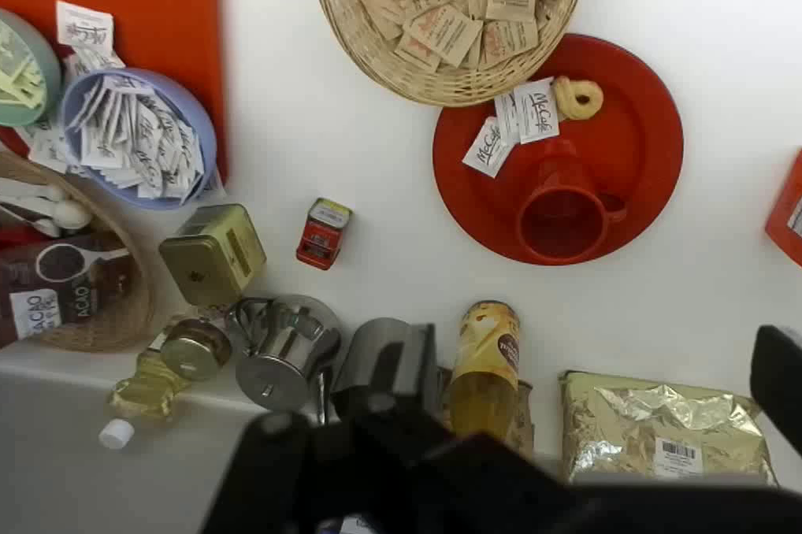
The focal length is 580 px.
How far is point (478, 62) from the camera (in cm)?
53.5
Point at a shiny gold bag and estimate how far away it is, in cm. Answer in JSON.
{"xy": [663, 421], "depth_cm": 75.9}
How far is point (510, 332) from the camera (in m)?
0.714
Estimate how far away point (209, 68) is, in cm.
61.0
